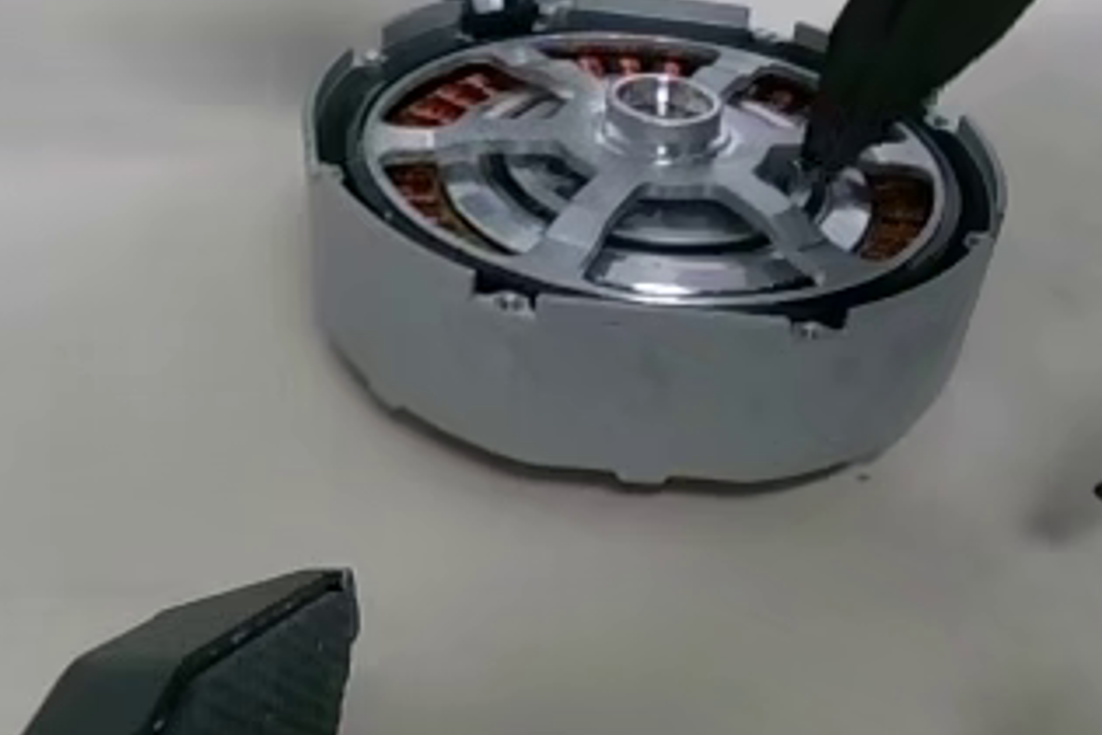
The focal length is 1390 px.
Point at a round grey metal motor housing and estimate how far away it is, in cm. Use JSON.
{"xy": [578, 271], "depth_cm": 16.5}
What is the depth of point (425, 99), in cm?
19.7
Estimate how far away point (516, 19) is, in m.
0.215
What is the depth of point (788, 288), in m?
0.168
